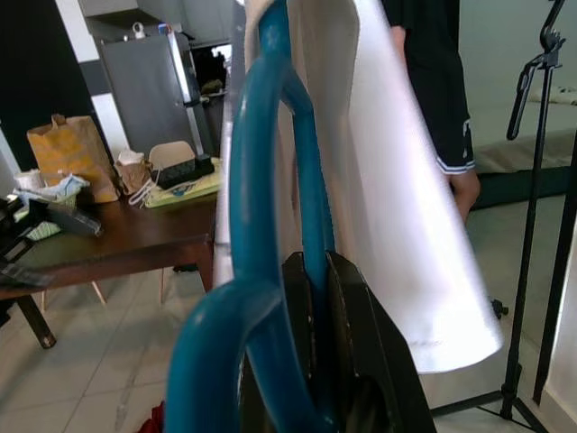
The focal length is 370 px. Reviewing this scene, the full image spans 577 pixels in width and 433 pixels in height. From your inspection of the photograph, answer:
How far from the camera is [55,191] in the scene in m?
1.047

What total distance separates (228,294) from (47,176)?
50.84 inches

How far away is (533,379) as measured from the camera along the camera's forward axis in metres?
1.051

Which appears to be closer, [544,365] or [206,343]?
[206,343]

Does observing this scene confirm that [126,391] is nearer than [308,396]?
No

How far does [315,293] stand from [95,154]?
4.137 feet

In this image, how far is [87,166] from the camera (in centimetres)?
115.1

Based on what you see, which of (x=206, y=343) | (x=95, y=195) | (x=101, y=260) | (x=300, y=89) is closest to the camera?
(x=206, y=343)

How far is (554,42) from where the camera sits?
730mm

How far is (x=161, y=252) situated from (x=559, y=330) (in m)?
0.996

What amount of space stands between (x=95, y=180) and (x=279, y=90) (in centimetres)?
126.3

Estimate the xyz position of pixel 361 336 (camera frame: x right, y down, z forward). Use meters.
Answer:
(0.014, 0.024, 0.068)

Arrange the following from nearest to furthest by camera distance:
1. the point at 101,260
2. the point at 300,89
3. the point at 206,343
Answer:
the point at 206,343, the point at 300,89, the point at 101,260

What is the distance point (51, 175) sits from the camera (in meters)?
1.122

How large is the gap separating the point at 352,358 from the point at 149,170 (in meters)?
1.284

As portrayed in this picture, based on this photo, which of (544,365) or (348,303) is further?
(544,365)

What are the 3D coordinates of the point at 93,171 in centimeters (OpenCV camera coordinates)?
(-62.2, -12.3, 116.1)

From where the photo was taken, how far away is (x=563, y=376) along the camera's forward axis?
3.065ft

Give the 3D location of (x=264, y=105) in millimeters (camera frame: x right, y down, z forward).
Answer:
(-4, -19, 65)

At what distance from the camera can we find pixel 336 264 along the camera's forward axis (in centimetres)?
8.8

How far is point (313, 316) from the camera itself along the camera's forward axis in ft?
0.246

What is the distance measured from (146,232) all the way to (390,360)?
3.020 feet

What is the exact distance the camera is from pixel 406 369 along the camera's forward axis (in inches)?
2.60
